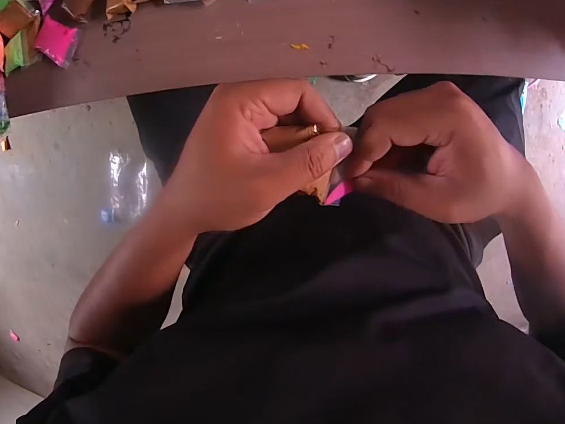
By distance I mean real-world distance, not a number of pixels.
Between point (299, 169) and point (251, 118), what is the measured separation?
1.64 inches

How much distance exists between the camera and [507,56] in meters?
0.307

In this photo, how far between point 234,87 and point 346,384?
7.52 inches

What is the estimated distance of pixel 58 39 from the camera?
35.5 centimetres

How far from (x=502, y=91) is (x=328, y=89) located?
0.615 m

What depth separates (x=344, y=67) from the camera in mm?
340

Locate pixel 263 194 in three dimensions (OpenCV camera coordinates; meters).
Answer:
(-0.011, -0.010, 0.198)

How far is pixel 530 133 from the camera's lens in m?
0.900

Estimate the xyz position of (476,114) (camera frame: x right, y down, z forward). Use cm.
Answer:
(11.8, -5.6, 18.4)

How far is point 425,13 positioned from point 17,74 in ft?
1.847

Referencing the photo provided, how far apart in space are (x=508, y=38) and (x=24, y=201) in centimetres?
173.6

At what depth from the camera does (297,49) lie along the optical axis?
337 mm

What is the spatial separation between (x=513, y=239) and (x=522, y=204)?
0.070 m

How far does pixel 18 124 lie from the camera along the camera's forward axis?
1.170m

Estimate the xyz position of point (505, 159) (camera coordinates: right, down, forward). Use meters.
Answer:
(0.145, -0.030, 0.193)

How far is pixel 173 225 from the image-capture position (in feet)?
0.728

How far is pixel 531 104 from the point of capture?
87.3 centimetres

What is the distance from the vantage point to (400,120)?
0.196m
